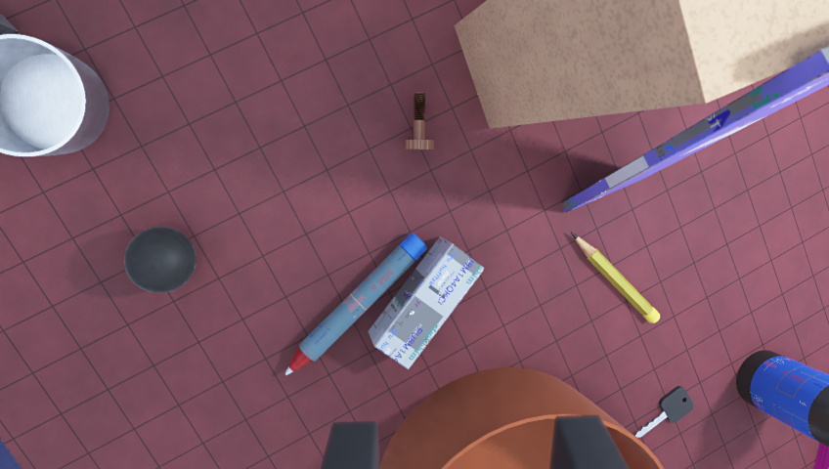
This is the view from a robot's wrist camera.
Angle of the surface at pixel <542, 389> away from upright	1 deg
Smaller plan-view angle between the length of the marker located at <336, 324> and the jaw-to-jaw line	42 deg
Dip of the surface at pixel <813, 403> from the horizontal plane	89 deg
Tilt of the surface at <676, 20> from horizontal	90 deg
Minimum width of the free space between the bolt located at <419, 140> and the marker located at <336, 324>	5.6 centimeters
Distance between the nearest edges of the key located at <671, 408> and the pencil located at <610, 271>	6.3 centimeters
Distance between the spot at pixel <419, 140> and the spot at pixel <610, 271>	17.3 centimeters
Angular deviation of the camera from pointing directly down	14 deg
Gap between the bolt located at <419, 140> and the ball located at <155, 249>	14.6 centimeters
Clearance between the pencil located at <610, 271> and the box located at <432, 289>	7.6 centimeters
